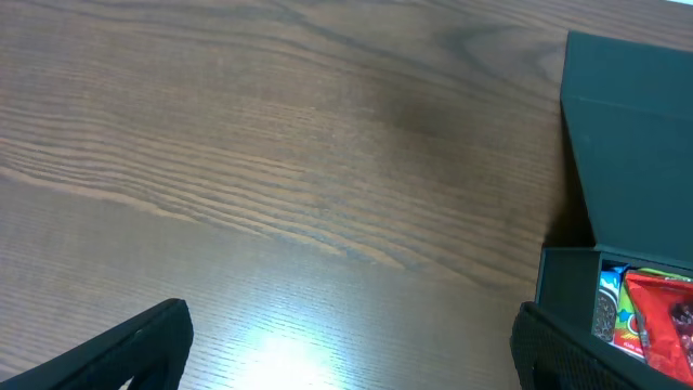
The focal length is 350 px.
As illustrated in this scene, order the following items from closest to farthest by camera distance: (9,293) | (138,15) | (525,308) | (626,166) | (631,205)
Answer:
1. (525,308)
2. (631,205)
3. (626,166)
4. (9,293)
5. (138,15)

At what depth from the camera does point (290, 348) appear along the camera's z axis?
34.4 cm

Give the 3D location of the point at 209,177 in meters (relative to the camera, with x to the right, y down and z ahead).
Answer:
(-0.146, -0.019, 0.368)

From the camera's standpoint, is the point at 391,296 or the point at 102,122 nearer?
the point at 391,296

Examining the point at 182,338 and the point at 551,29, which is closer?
the point at 182,338

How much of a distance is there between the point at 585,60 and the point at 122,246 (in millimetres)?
532

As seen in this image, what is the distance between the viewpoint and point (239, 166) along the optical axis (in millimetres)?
369

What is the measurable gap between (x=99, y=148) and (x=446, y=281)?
391 mm

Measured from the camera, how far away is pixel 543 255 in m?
0.352

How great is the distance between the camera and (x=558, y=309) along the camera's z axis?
1.028 feet

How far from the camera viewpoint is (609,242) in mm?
277

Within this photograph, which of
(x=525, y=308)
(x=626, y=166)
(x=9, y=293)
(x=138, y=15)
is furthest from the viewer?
(x=138, y=15)

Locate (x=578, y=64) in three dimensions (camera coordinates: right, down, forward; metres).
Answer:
(0.252, -0.144, 0.382)

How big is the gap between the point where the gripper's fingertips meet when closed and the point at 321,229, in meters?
0.266

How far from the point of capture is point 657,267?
10.91 inches

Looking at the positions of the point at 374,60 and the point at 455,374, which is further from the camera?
the point at 374,60

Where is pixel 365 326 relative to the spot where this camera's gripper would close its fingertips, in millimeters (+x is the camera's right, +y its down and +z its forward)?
(17, 96, 252)

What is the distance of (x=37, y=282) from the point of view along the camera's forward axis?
35.4 centimetres

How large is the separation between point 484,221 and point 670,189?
0.527 ft

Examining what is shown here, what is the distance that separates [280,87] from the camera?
15.00 inches

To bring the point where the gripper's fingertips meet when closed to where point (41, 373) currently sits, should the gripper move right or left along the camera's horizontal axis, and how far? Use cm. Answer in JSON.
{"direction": "left", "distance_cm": 4.9}

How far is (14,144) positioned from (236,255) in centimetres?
27.2

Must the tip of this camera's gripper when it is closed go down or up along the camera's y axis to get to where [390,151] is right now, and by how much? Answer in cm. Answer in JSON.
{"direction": "up", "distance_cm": 8.0}

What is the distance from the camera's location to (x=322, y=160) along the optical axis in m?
0.369

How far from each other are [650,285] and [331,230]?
0.947ft

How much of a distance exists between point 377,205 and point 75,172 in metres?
0.322

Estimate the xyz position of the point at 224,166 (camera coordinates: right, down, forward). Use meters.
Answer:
(-0.131, -0.031, 0.369)
